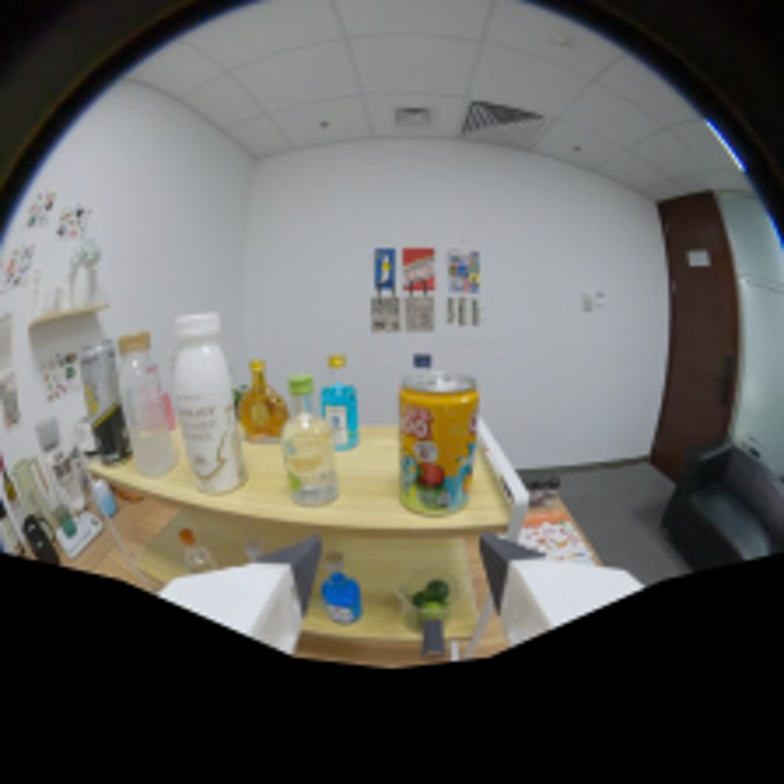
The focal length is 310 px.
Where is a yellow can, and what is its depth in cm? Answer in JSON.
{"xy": [439, 411], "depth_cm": 18.6}
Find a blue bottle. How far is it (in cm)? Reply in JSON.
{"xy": [337, 397], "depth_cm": 30.4}
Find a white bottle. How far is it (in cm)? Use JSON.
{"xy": [201, 383], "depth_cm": 20.0}
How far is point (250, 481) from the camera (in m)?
0.250
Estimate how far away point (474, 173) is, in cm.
165.0
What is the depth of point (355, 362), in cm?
202.0
